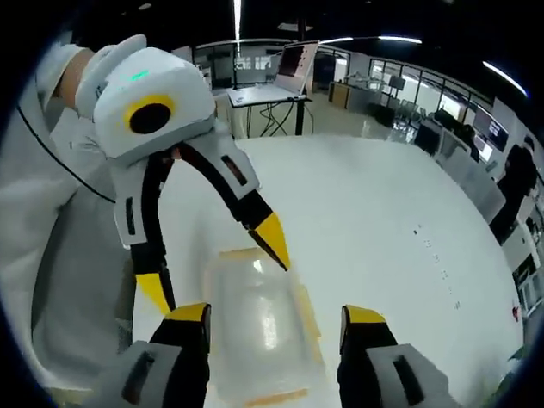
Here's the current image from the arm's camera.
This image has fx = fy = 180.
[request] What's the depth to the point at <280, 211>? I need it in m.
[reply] Roughly 0.364 metres.
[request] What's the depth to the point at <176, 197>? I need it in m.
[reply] Roughly 0.396 metres.
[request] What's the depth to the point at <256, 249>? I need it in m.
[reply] Roughly 0.299 metres.
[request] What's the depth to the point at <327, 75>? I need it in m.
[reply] Roughly 4.589 metres.
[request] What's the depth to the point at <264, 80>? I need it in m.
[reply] Roughly 4.809 metres.
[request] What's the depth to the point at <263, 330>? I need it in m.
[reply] Roughly 0.201 metres.
